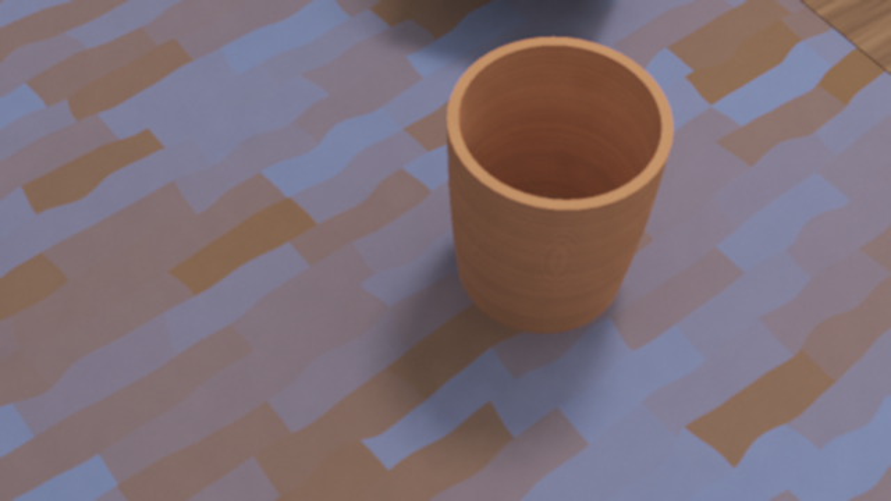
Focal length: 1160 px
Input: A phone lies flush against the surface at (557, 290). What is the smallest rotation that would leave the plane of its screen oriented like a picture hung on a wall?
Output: 4°.
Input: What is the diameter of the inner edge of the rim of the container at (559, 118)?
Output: 4 cm.
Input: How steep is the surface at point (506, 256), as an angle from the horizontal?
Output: 87°.
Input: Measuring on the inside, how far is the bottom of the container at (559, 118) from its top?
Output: 5 cm.
